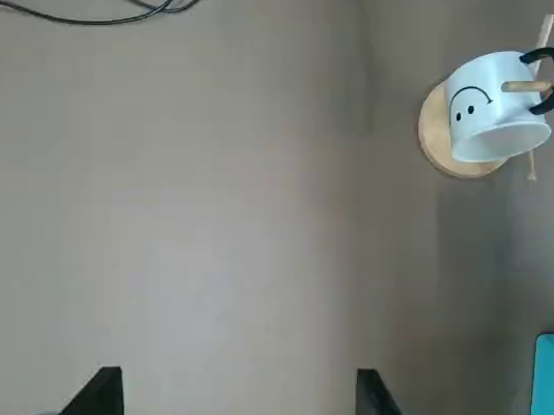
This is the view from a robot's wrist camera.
> How should the TCP move, along its own three axes, to reach the white mug located at [497, 125]? Report lengths in inches.
right: 9.2, up: 5.4 and forward: 10.2
